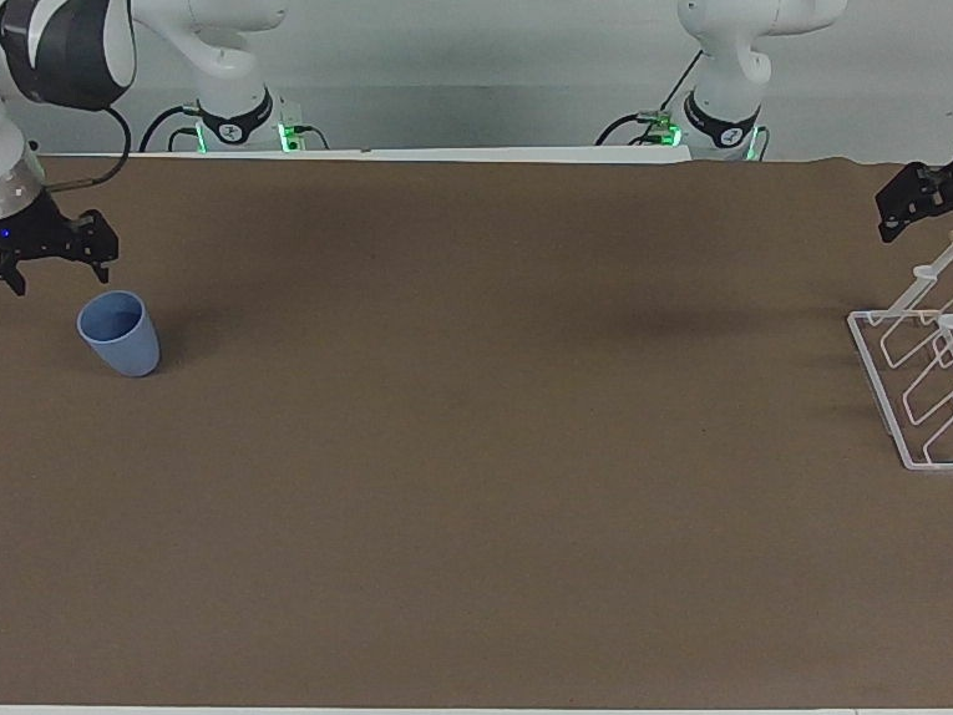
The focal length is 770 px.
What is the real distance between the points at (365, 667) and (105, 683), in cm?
26.6
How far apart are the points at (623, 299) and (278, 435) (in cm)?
50.6
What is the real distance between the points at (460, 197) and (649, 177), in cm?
30.8
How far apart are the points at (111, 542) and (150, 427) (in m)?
0.145
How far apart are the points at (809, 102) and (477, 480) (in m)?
1.528
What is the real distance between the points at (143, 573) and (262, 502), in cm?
14.5
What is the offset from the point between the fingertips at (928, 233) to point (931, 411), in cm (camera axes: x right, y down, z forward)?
12.3, 20.5, 20.0
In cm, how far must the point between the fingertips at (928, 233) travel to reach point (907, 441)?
32.0
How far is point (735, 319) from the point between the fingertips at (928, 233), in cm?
32.5
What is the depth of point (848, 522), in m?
0.900
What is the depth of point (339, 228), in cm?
115.8
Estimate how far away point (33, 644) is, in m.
0.810
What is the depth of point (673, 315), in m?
1.076
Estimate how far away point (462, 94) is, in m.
1.914
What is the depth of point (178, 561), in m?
0.864
